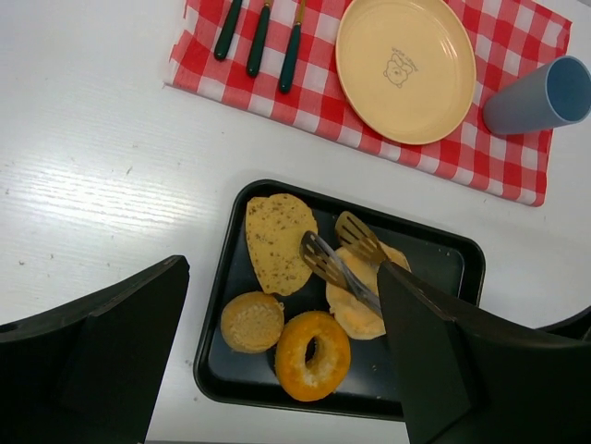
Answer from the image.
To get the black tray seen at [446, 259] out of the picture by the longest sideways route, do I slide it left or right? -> left
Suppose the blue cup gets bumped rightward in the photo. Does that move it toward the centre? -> no
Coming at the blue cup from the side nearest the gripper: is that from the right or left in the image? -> left
